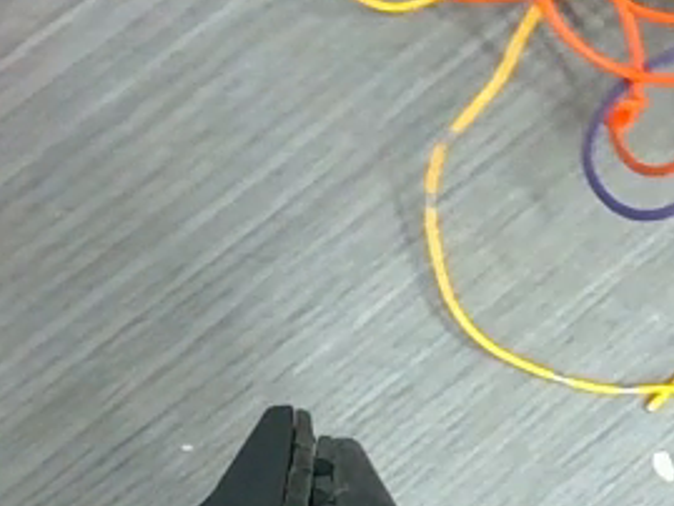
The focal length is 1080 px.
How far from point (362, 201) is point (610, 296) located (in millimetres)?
54

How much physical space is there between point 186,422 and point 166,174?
48 mm

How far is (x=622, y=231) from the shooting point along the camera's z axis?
222 mm

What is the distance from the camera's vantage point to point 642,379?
0.220m

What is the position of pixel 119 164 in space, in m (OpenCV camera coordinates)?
(-0.042, -0.017, 0.212)

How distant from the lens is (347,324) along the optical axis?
0.214 metres

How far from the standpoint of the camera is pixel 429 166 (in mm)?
219

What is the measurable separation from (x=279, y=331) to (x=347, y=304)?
0.014 metres

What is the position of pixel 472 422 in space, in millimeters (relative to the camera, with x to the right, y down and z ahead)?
(27, 34, 215)

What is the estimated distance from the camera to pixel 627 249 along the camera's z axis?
0.222 meters

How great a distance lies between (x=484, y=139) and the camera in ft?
0.723

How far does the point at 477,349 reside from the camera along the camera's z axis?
0.216 metres

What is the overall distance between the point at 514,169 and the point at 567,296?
28 millimetres

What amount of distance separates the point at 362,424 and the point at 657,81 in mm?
93

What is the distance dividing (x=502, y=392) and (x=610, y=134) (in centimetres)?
5.7

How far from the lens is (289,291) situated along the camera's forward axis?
8.39 inches

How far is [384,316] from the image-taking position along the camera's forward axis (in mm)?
215

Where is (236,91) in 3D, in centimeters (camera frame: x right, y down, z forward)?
(-2.0, -3.1, 21.6)
